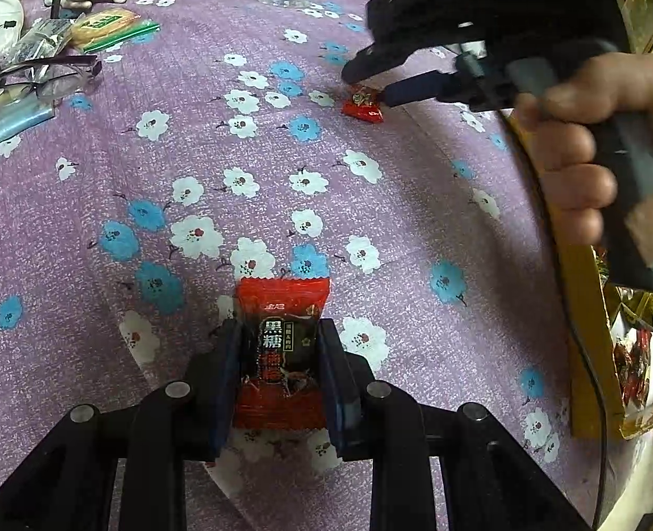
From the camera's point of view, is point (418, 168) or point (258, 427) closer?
point (258, 427)

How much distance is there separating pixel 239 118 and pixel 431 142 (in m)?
0.146

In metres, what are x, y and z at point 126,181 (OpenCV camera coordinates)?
(-0.104, -0.044, 0.142)

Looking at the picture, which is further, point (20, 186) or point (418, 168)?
point (418, 168)

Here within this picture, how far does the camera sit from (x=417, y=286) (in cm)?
16.9

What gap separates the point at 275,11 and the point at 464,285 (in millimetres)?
346

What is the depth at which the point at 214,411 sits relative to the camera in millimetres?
72

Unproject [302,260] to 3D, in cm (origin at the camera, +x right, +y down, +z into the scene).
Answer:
(-1.2, -0.3, 15.6)

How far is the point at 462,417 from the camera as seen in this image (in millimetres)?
72

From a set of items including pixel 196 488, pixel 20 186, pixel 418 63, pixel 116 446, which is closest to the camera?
pixel 116 446

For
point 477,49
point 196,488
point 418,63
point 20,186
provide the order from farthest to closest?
point 477,49 → point 418,63 → point 20,186 → point 196,488

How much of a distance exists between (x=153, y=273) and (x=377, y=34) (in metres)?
0.167

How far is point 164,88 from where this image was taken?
183 mm

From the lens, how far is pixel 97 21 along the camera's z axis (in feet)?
0.629

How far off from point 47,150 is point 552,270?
0.368 metres

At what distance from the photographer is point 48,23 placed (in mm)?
142

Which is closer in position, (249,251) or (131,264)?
(131,264)

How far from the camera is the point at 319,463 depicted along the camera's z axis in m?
0.116

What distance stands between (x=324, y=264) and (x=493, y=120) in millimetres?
268

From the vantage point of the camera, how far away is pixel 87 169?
137mm

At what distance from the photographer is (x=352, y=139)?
0.672ft

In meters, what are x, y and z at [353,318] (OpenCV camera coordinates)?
(0.013, 0.025, 0.151)

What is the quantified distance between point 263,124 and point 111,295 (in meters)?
0.137
